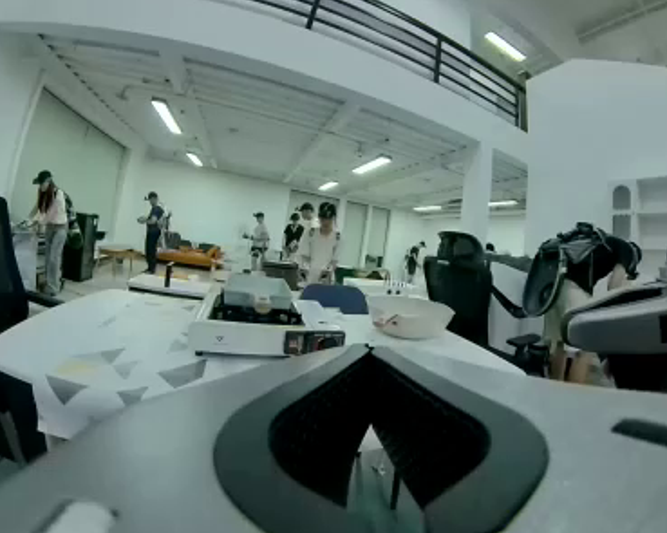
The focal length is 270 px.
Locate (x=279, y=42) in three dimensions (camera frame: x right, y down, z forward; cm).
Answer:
(-50.9, -179.4, 177.4)

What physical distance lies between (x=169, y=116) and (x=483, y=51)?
15.579ft

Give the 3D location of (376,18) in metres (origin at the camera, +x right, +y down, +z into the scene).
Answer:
(0.371, -2.522, 2.068)

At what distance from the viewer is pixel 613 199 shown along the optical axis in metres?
1.738

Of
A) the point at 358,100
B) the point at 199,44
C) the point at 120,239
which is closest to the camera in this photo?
the point at 199,44

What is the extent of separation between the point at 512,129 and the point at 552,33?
104.72 inches

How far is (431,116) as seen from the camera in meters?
2.274

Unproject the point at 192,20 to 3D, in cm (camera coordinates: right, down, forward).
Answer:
(-121.4, -186.5, 154.4)

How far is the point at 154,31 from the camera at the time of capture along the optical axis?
58.49 inches

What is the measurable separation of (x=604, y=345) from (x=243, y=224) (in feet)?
20.640

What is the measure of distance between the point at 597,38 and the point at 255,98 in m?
5.859

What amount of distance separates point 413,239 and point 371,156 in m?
2.128

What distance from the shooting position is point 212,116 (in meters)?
3.641

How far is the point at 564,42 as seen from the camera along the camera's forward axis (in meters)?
2.739

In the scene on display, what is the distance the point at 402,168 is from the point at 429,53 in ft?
7.206

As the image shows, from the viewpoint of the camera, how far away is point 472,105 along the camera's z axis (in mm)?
2396

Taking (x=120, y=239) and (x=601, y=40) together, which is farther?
(x=120, y=239)

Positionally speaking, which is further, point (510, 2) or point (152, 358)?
point (510, 2)

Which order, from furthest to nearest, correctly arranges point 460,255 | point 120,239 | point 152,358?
point 120,239, point 460,255, point 152,358

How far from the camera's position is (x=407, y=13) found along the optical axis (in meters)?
2.303

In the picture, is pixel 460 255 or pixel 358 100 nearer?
pixel 460 255

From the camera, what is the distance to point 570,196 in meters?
2.241

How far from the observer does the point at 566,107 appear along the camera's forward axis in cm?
219.1
